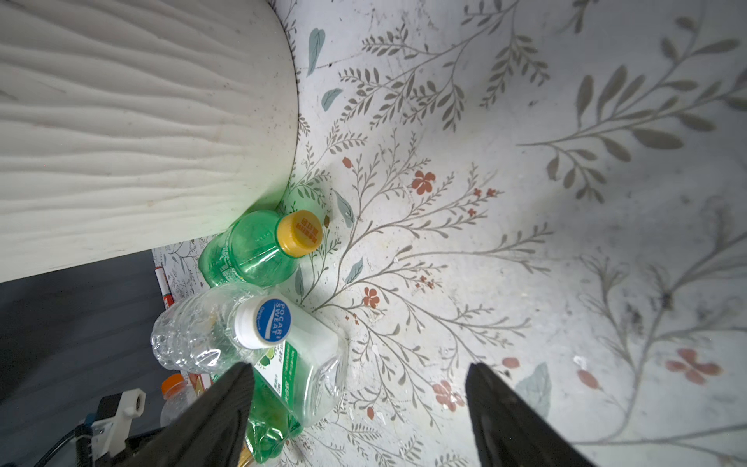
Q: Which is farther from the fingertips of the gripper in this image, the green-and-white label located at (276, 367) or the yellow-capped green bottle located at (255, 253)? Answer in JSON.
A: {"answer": "green-and-white label"}
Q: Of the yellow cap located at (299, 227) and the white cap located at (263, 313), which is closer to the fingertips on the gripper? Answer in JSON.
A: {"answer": "white cap"}
